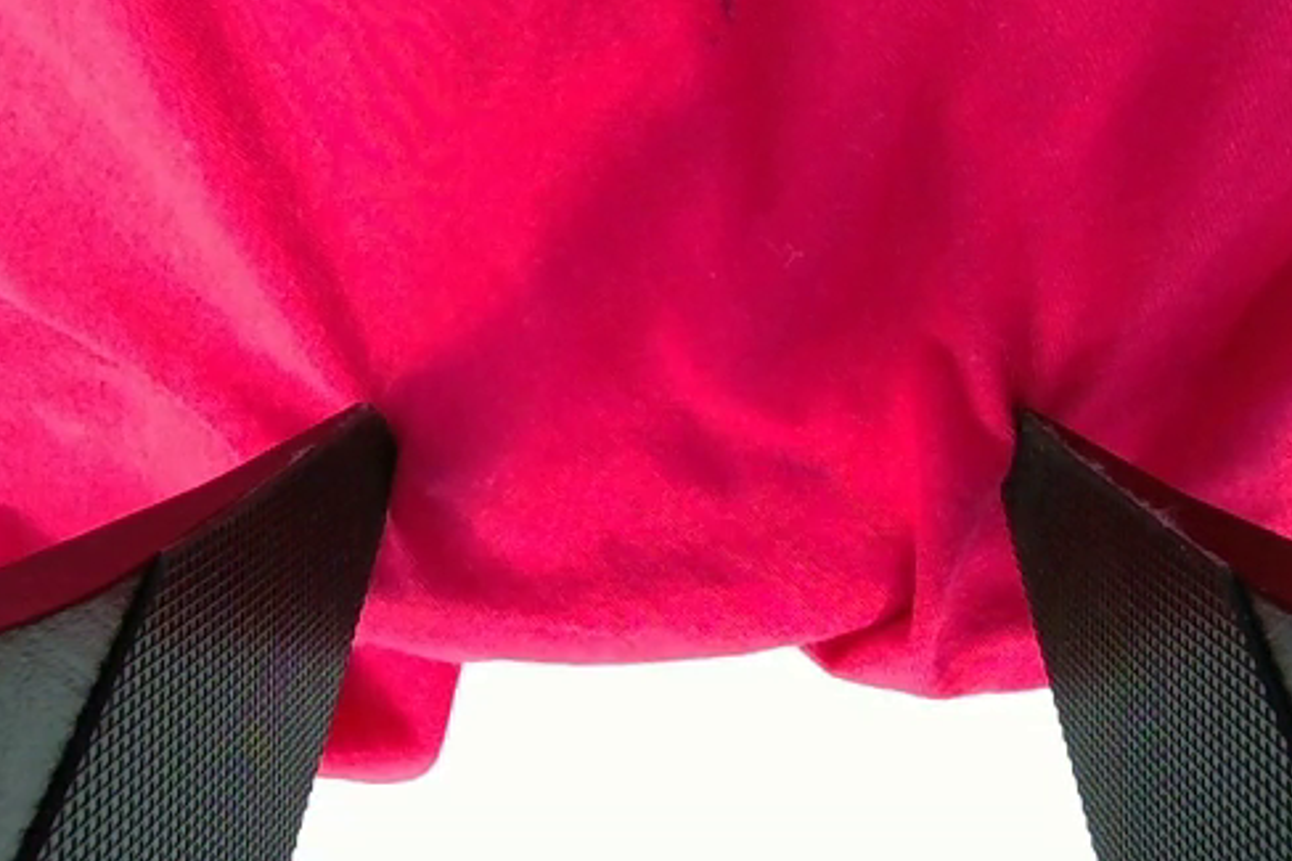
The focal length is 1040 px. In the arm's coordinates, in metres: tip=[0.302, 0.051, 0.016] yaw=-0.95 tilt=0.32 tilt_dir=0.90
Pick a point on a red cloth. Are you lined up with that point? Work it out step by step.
Red cloth: at (700, 83)
Spot straight below the gripper: (688, 421)
Gap right in the picture ≈ 0.002 m
Gap up in the picture ≈ 0.053 m
Picture right, in the arm's axes = (cos(yaw), sin(yaw)) = (cos(-0.95), sin(-0.95)) = (0.582, -0.813)
Picture up, in the arm's axes = (-sin(yaw), cos(yaw)) = (0.813, 0.582)
Move = gap right × picture right + gap up × picture up = 0.002 × (0.582, -0.813) + 0.053 × (0.813, 0.582) = (0.044, 0.029) m
Target = tip + move = (0.302, 0.051) + (0.044, 0.029) = (0.346, 0.080) m
Length of the move = √(0.044² + 0.029²) = 0.053 m
Lined up (within 0.02 m)? 0.053 ≥ 0.02, so no
